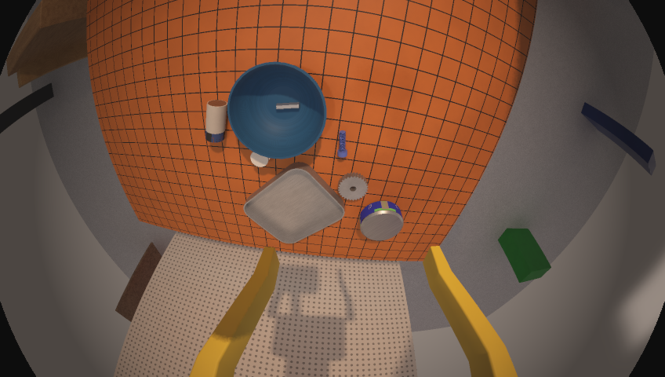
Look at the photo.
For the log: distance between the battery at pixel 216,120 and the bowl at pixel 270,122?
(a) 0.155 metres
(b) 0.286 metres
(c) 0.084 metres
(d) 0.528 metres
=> c
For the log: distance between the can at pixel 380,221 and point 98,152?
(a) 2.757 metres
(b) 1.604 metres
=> a
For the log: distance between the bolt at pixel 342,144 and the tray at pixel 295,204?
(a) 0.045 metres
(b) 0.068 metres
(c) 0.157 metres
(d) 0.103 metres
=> c
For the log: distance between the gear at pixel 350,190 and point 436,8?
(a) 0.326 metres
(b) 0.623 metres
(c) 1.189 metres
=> a
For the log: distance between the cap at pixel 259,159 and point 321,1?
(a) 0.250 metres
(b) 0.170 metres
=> a
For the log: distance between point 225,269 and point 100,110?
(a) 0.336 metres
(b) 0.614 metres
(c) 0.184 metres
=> b
